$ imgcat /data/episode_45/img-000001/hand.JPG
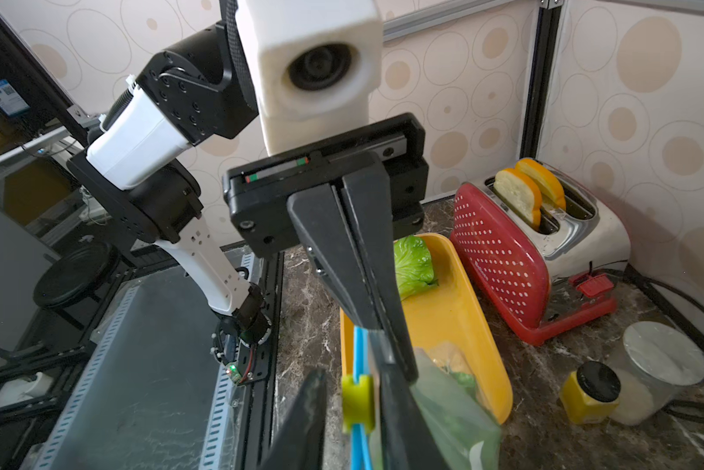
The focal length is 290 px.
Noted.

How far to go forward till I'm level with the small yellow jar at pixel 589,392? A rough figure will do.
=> about 18 cm
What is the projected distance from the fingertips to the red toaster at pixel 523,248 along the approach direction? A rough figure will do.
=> about 31 cm
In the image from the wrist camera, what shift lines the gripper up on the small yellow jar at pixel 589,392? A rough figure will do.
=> right: 30 cm and down: 27 cm
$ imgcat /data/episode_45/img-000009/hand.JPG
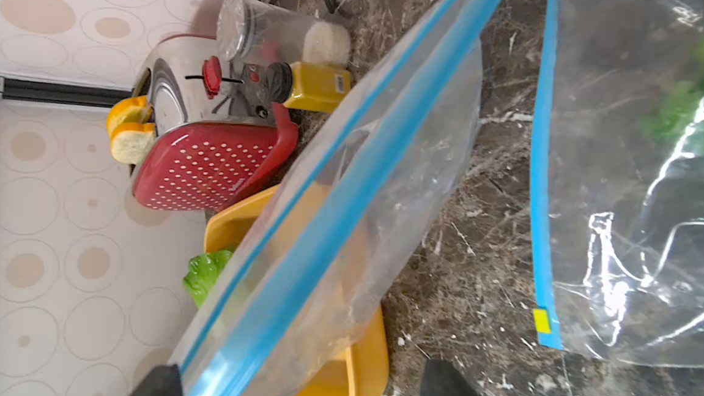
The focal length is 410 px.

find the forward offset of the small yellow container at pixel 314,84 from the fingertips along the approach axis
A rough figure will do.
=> about 39 cm
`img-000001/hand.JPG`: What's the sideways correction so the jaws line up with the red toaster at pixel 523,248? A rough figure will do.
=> right: 25 cm
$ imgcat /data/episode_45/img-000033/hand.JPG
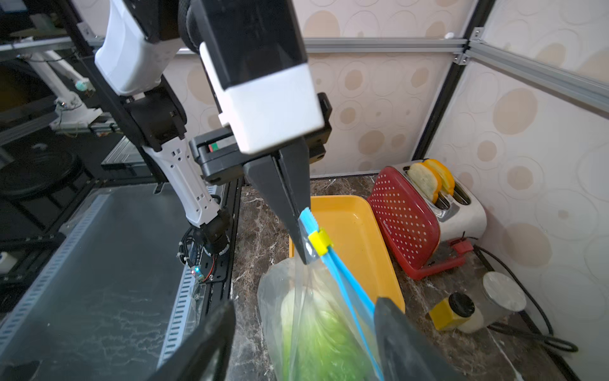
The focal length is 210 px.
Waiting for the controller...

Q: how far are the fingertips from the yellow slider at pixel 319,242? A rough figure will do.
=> about 4 cm
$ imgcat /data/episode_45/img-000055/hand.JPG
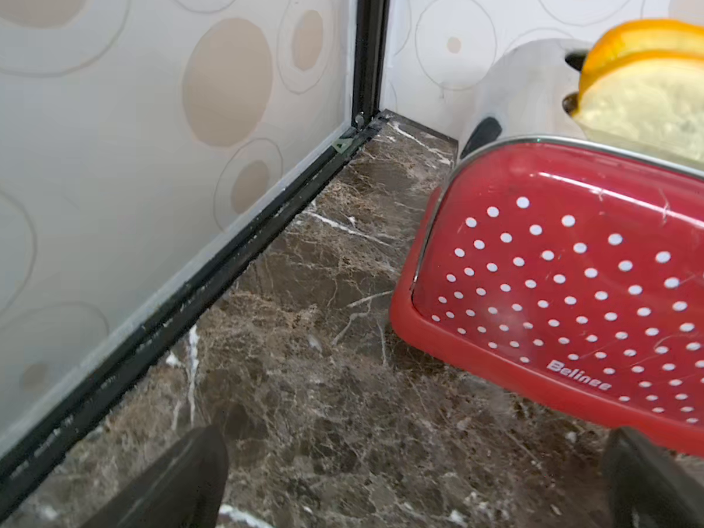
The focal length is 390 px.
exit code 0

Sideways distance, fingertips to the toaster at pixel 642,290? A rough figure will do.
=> right: 12 cm
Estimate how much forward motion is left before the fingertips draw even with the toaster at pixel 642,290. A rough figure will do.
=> about 11 cm
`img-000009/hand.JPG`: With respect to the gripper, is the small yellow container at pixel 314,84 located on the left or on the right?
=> right
